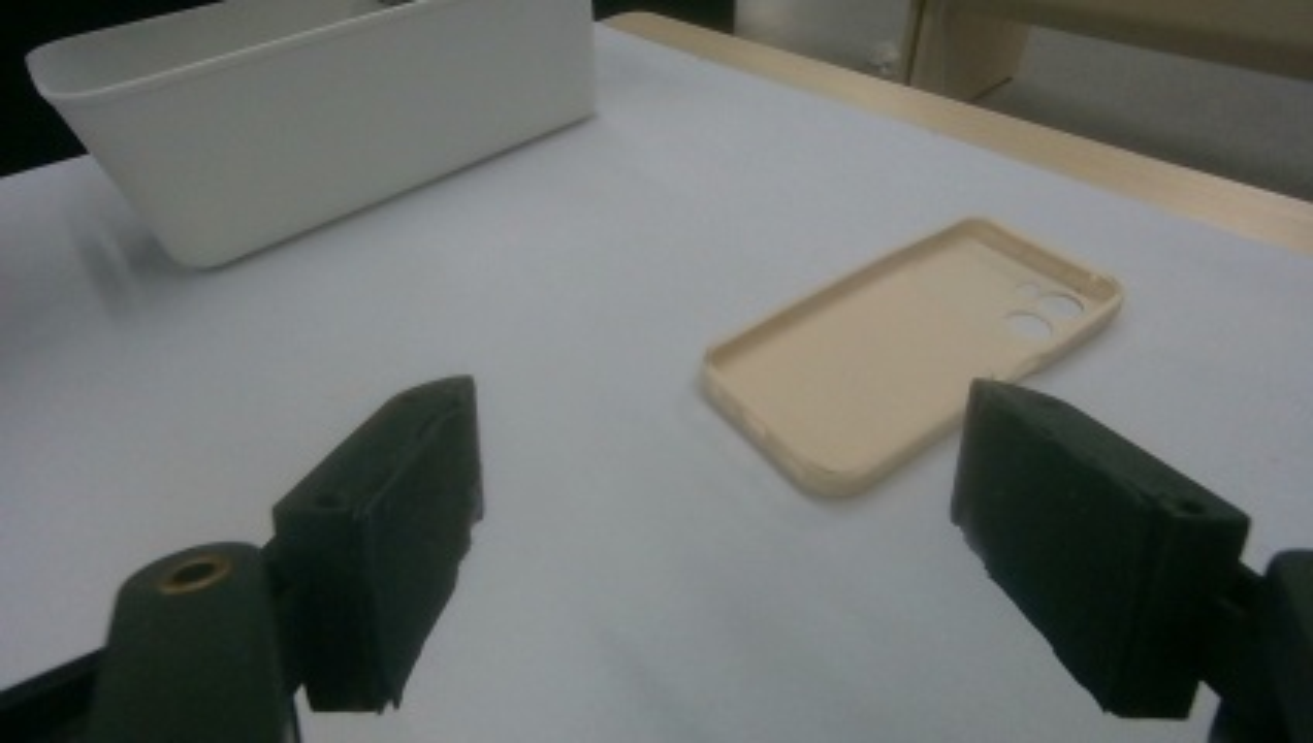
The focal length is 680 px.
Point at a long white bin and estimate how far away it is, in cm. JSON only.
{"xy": [261, 112], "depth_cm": 31.5}
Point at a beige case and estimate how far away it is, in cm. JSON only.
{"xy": [840, 379], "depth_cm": 26.0}
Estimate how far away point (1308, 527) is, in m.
0.20
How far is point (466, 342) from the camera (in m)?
0.29
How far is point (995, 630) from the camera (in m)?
0.19
